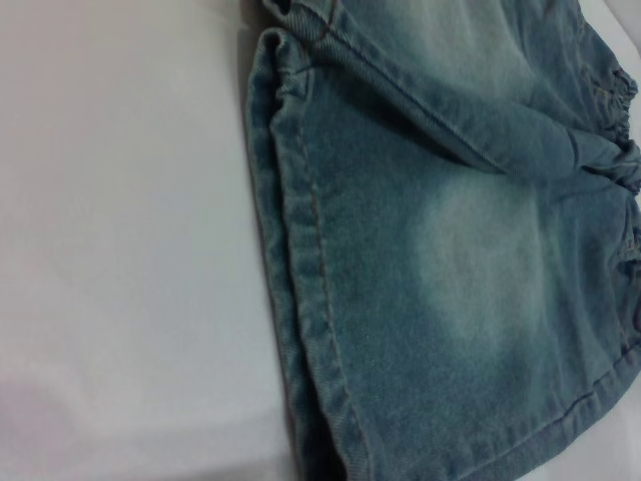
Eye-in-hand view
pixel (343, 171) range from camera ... 0.237 m
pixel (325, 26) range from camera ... 0.207 m
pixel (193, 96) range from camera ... 0.193 m
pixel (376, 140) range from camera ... 0.257 m
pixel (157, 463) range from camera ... 0.164 m
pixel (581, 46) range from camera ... 0.520 m
